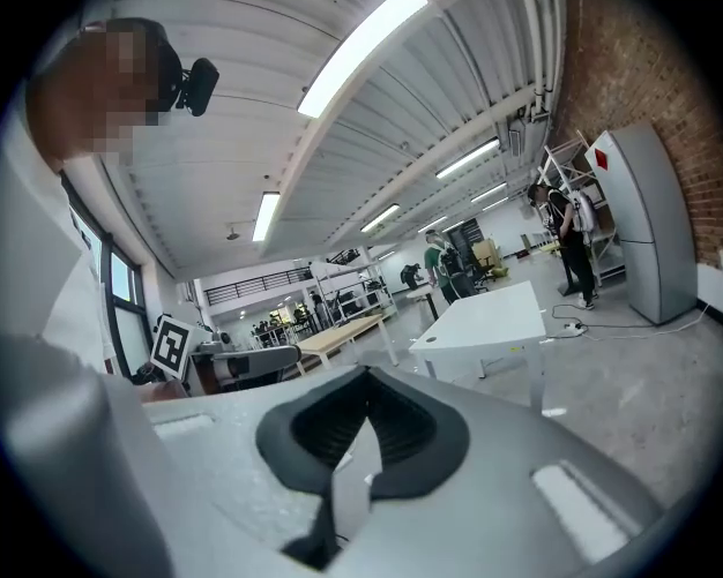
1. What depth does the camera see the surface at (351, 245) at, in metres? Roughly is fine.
It's roughly 4.75 metres from the lens.
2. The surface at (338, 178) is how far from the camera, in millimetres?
Its depth is about 2321 millimetres.
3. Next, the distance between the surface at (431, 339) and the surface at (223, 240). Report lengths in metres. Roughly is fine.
Close to 3.49 metres.
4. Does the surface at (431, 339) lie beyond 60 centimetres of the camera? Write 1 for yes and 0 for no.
1
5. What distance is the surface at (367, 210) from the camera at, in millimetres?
About 3381 millimetres.
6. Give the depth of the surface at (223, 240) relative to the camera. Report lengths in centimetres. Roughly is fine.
Depth: 261 centimetres.
